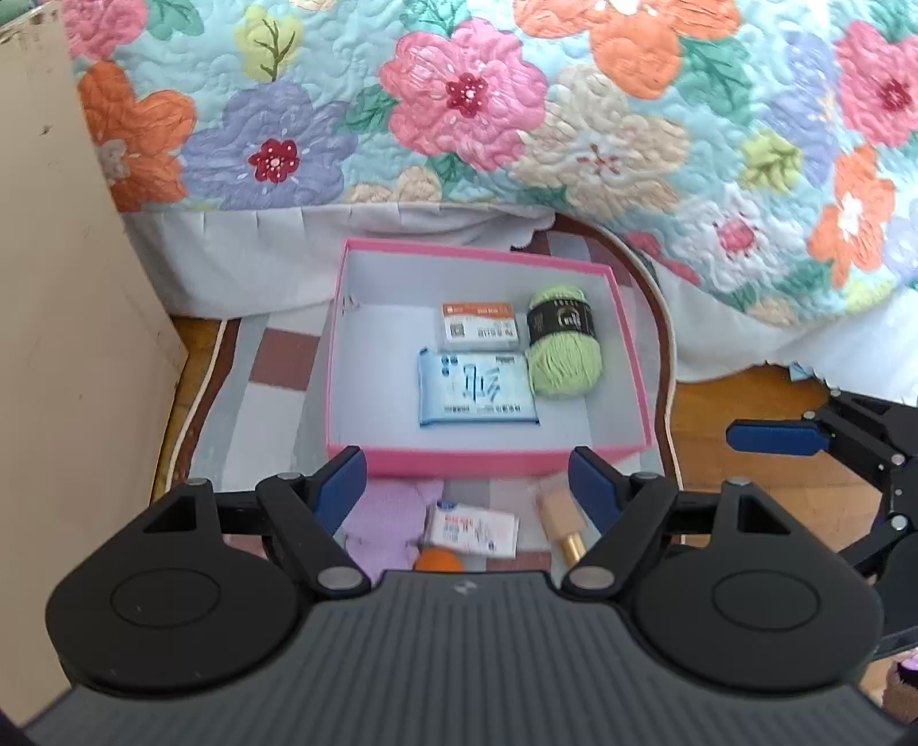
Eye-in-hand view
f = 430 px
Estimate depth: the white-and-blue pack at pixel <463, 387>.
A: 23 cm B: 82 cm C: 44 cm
C
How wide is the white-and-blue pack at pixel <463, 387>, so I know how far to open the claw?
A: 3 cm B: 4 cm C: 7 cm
C
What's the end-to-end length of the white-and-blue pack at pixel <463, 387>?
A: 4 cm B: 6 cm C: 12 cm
C
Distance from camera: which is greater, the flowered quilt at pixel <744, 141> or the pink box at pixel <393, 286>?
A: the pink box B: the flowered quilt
A
